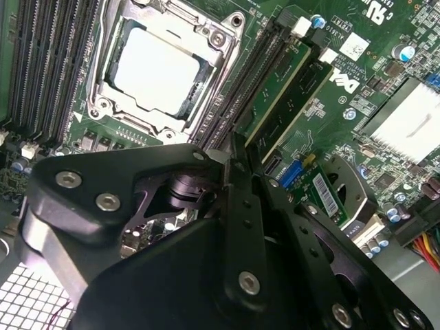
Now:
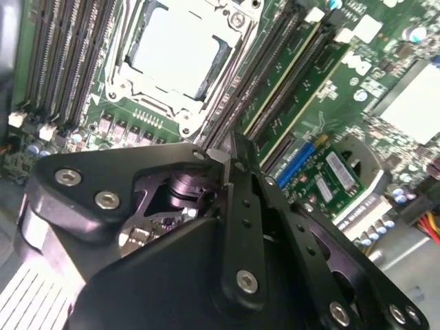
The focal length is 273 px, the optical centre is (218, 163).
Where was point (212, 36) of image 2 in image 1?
[192, 54]
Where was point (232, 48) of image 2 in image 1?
[213, 67]
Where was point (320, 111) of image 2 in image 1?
[308, 129]
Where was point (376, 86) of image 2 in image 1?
[365, 105]
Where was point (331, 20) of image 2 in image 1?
[313, 40]
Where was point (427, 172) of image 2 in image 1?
[422, 191]
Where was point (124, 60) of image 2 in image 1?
[104, 79]
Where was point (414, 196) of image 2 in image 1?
[408, 216]
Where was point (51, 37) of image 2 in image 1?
[31, 56]
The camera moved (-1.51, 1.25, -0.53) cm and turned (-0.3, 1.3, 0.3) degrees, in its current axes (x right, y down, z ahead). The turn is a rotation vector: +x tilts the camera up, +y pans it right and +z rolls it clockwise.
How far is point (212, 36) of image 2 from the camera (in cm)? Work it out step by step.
In image 1: (192, 54)
Lens distortion: small
With the camera's turn undone = (192, 54) rotated by (0.3, -1.3, -0.3) degrees = (185, 52)
Parallax in x = 185 - 212 = -27 px
Pixels from centre = 185 - 218 = -33 px
Depth = (focal length * move right - pixels from centre * move ahead) / parallax = (273 * (-1.51) - (-33) * (-0.53)) / (-27) = (-412.23 - 17.49) / (-27) = -429.72 / (-27) = 15.9 cm
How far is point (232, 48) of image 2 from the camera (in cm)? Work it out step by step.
In image 1: (213, 67)
Lens distortion: small
With the camera's turn undone = (213, 67) rotated by (0.3, -1.3, -0.3) degrees = (206, 65)
Parallax in x = 206 - 232 = -26 px
Pixels from centre = 206 - 218 = -12 px
Depth = (focal length * move right - pixels from centre * move ahead) / parallax = (273 * (-1.51) - (-12) * (-0.53)) / (-26) = (-412.23 - 6.36) / (-26) = -418.59 / (-26) = 16.1 cm
